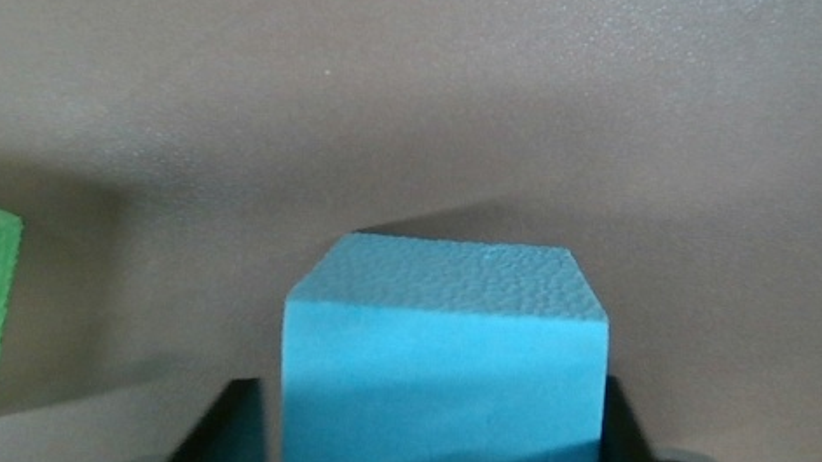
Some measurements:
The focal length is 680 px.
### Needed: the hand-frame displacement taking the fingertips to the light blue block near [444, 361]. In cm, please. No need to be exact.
1 to the right; 3 up; 4 back

